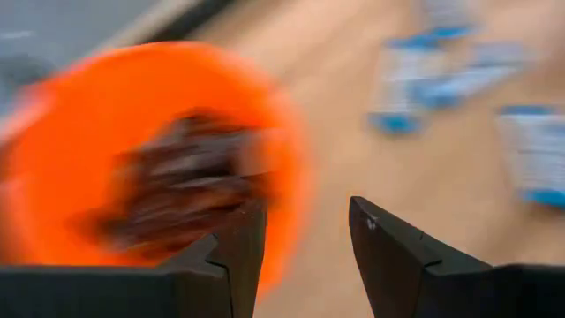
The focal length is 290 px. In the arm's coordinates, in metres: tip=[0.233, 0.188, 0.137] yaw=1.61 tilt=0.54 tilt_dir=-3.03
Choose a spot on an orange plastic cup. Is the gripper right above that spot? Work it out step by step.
Orange plastic cup: at (101, 109)
Going straight down, the gripper lands at: (303, 214)
Offset right in the picture ≈ -0.123 m
Offset up in the picture ≈ 0.061 m
Picture right, in the arm's axes = (cos(yaw), sin(yaw)) = (cos(1.61), sin(1.61)) = (-0.039, 0.999)
Picture up, in the arm's axes = (-sin(yaw), cos(yaw)) = (-0.999, -0.039)
Move = offset right × picture right + offset up × picture up = -0.123 × (-0.039, 0.999) + 0.061 × (-0.999, -0.039) = (-0.056, -0.125) m
Target = tip + move = (0.233, 0.188) + (-0.056, -0.125) = (0.177, 0.063) m
Length of the move = √((-0.056)² + (-0.125)²) = 0.137 m
Lined up (within 0.02 m)? 0.137 ≥ 0.02, so no
